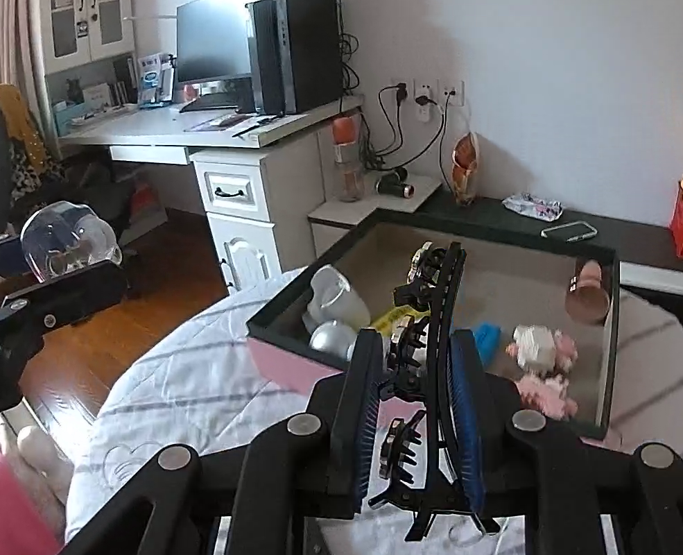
> Where along the depth axis is the black hair clip @ x=431, y=372, counting from the camera?
approximately 4.4 inches
> Depth-wise, the spot at x=661, y=216 or the spot at x=546, y=460: which comes first?
the spot at x=546, y=460
> Estimate, in the real 3D scene, the distance from the black hair clip @ x=431, y=372 to the spot at x=174, y=119.
approximately 65.4 inches
> Which of these two is further from the camera: the spot at x=607, y=384, the spot at x=278, y=70?
the spot at x=278, y=70
> closer one? the spot at x=158, y=30 / the spot at x=174, y=119
the spot at x=174, y=119
> How far away from the viewer does the spot at x=622, y=148 sit?
approximately 40.6 inches
> So how far is the spot at x=278, y=70 from the spot at x=622, y=148?
approximately 42.0 inches
